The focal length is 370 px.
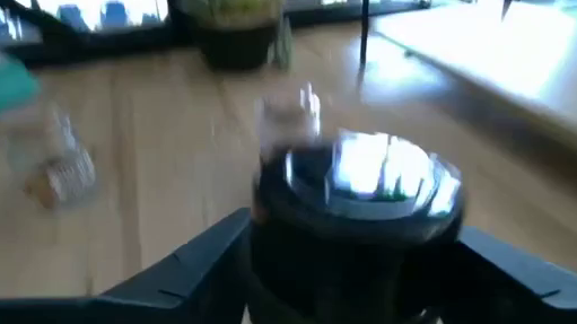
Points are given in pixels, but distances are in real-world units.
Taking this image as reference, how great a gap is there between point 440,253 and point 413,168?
0.064ft

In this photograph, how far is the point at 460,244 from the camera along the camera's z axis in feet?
0.25

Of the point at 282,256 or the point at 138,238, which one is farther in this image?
the point at 138,238

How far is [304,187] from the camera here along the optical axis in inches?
2.89

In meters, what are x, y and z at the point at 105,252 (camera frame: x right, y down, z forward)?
(-0.100, 0.050, 0.206)

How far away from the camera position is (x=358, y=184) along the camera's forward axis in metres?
0.07

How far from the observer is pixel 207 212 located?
0.23 meters

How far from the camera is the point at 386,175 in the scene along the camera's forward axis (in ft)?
0.25

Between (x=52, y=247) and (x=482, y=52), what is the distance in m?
0.35

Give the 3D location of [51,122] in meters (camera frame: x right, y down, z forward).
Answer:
(-0.138, -0.023, 0.218)

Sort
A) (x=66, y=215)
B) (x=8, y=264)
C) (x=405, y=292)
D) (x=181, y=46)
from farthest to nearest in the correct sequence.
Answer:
(x=181, y=46) > (x=66, y=215) > (x=8, y=264) > (x=405, y=292)

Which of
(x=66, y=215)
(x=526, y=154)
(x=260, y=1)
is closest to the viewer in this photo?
(x=66, y=215)

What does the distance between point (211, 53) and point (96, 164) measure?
17.5 cm

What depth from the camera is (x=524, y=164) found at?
0.25 meters

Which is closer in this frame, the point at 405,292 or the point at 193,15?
the point at 405,292

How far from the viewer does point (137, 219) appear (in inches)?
8.87

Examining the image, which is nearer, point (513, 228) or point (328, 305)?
point (328, 305)

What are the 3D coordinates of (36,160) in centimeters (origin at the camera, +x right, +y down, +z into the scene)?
(-14.8, -0.1, 22.0)

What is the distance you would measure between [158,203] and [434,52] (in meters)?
0.26

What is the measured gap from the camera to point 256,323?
0.275 feet

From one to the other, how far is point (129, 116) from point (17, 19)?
0.683 ft

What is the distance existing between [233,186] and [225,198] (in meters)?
0.01

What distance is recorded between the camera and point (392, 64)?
0.41m
